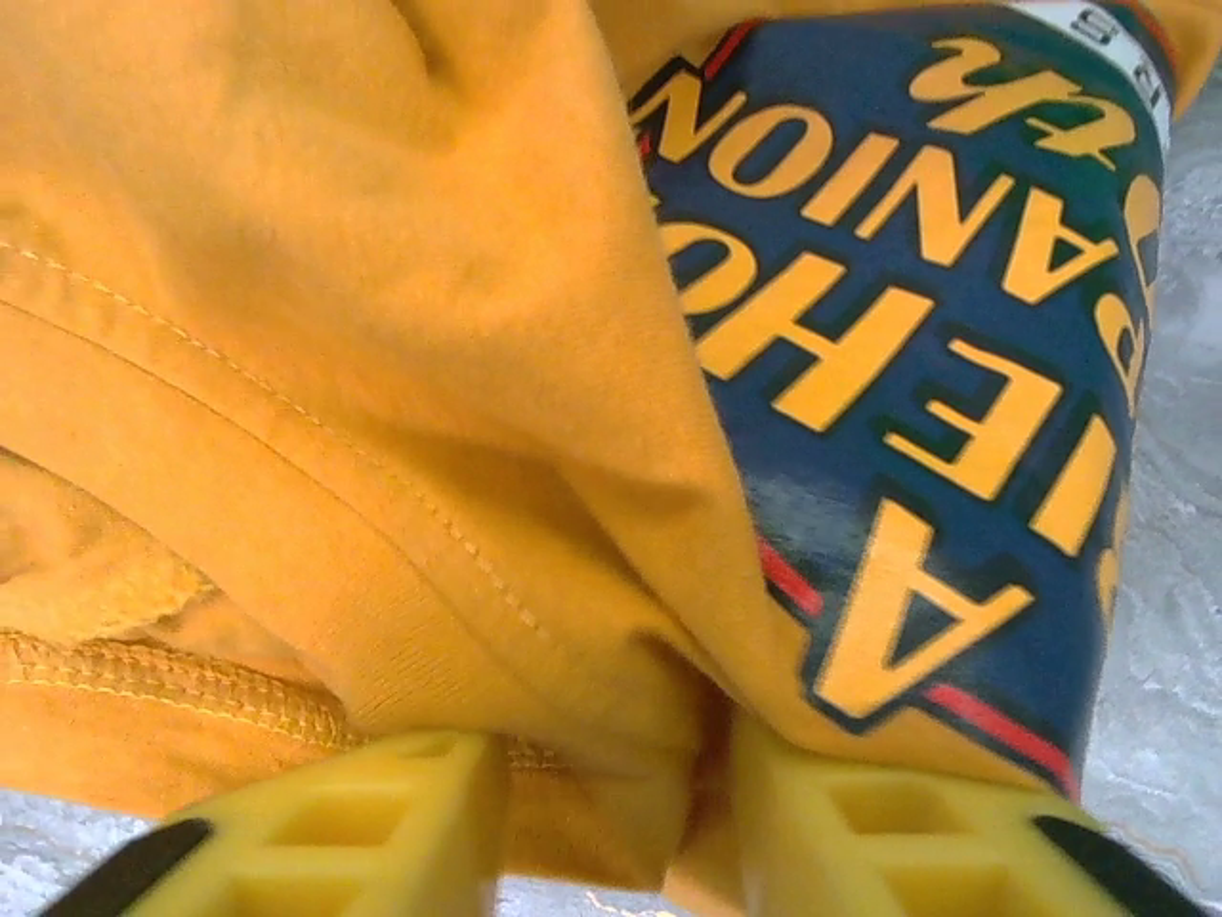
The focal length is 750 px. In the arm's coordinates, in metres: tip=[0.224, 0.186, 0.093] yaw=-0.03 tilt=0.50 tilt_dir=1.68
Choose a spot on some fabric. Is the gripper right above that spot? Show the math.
Fabric: pixel (358, 400)
Spot straight below the gripper: (622, 741)
Gap right in the image ≈ -0.026 m
Gap up in the image ≈ 0.041 m
Image right, in the arm's axes = (cos(yaw), sin(yaw)) = (cos(-0.03), sin(-0.03)) = (1.000, -0.030)
Image up, in the arm's axes = (-sin(yaw), cos(yaw)) = (0.030, 1.000)
Move = gap right * image right + gap up * image up = -0.026 * (1.000, -0.030) + 0.041 * (0.030, 1.000) = (-0.025, 0.042) m
New position = tip + move = (0.224, 0.186) + (-0.025, 0.042) = (0.199, 0.228) m
Distance to move = sqrt((-0.025)^2 + 0.042^2) = 0.049 m
Lined up (within 0.02 m)? 0.049 >= 0.02, so no
